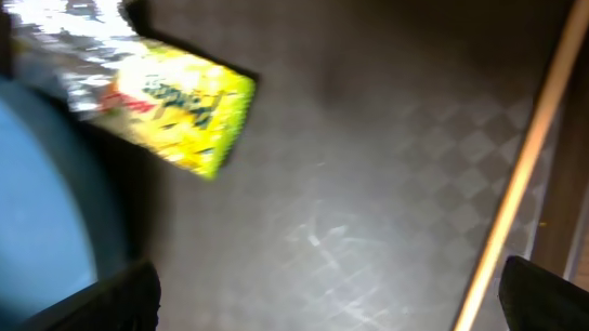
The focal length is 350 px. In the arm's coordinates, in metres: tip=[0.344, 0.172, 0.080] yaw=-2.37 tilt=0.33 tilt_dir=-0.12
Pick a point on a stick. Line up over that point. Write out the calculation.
Stick: pixel (583, 9)
Spot straight below the gripper: (358, 198)
Gap right in the image ≈ 0.091 m
Gap up in the image ≈ 0.088 m
Image right, in the arm's axes = (cos(yaw), sin(yaw)) = (cos(-2.37), sin(-2.37)) = (-0.717, -0.697)
Image up, in the arm's axes = (-sin(yaw), cos(yaw)) = (0.697, -0.717)
Move = gap right × image right + gap up × image up = 0.091 × (-0.717, -0.697) + 0.088 × (0.697, -0.717) = (-0.004, -0.127) m
Goal = tip + move = (0.344, 0.172) + (-0.004, -0.127) = (0.340, 0.045) m
Length of the move = √((-0.004)² + (-0.127)²) = 0.127 m
Lined up already (within 0.02 m)? 0.127 ≥ 0.02, so no
